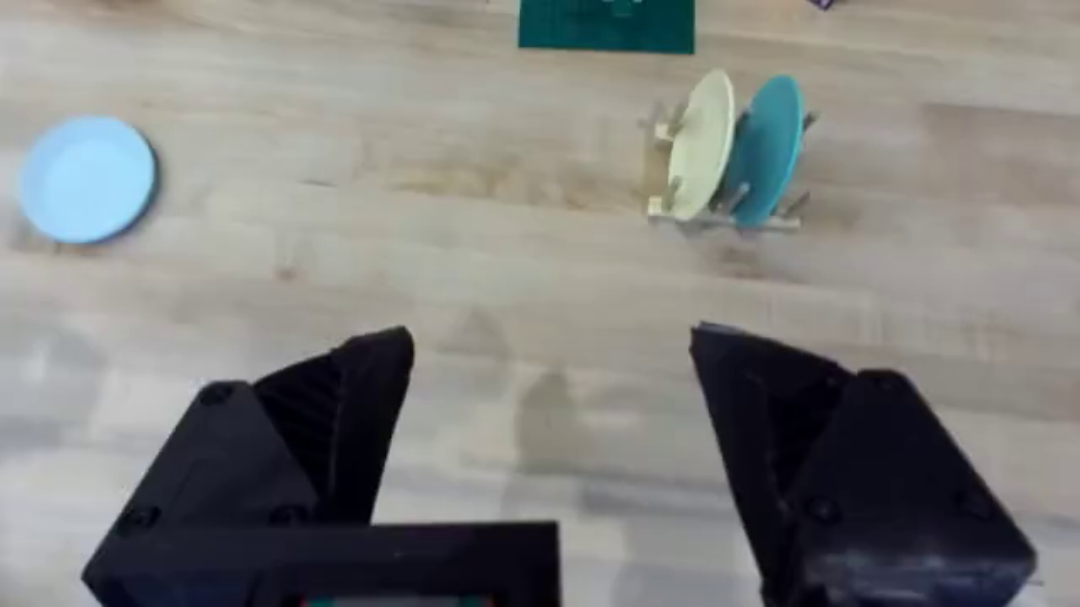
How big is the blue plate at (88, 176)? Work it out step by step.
Physical span ≈ 11.8 cm
Edge pixels: (21, 179), (154, 179)
Span in the image = 154 - 21 = 133 px
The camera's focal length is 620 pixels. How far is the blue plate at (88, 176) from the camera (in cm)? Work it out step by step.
Depth = focal length · physical span / span in the image = 620 · 11.8 / 133 = 55.0 cm
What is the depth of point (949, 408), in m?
0.50
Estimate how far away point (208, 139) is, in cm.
54.5
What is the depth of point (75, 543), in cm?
48.4
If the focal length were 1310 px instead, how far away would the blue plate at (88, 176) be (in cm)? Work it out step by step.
Depth = focal length · physical span / span in the image = 1310 · 11.8 / 133 = 116.2 cm
